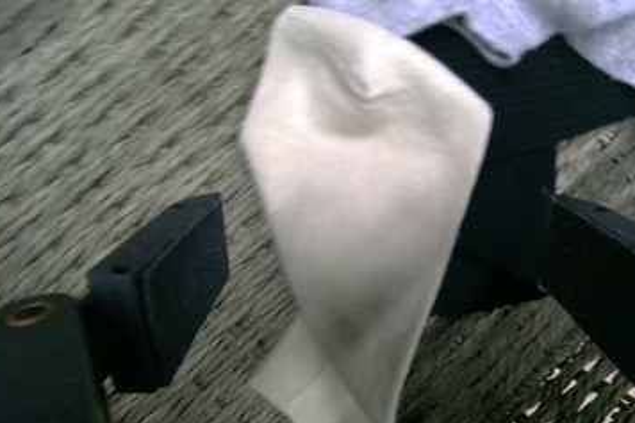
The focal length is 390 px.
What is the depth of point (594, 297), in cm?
8.0
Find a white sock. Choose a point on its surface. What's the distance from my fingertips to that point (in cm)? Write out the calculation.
Where the fingertips would meet: pixel (391, 221), depth ≈ 11.2 cm
White sock: pixel (368, 124), depth ≈ 12.1 cm
Forward = object depth - fingertip depth = 12.1 - 11.2 = 0.9 cm
Right of the fingertips ≈ -0.6 cm
Down from the fingertips ≈ -3.0 cm
Distance = √(forward² + right² + down²) = √(0.9² + (-0.6)² + (-3.0)²) = 3.2 cm
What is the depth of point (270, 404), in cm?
14.8
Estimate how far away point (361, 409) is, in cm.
14.1
